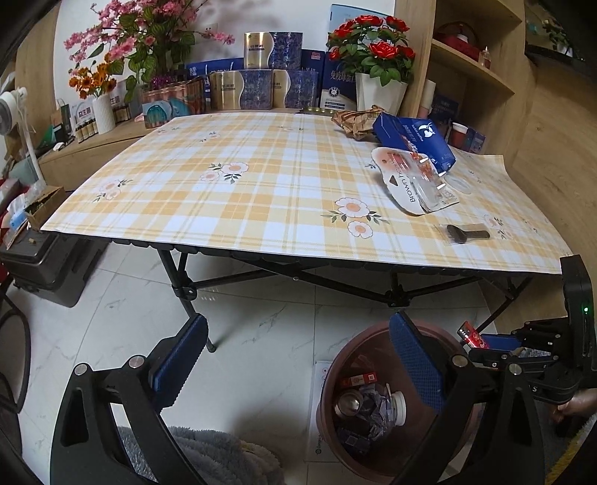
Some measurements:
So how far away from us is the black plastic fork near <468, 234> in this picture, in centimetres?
approx. 23.9 cm

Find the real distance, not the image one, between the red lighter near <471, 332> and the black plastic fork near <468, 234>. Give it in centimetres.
approx. 12.6 cm

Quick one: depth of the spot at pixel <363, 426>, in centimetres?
approx. 35.8 cm

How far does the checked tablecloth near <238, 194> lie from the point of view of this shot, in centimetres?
approx. 25.4 cm

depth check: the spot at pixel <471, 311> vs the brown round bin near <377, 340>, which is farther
the spot at pixel <471, 311>

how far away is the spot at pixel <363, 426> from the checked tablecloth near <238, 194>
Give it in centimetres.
approx. 49.3 cm

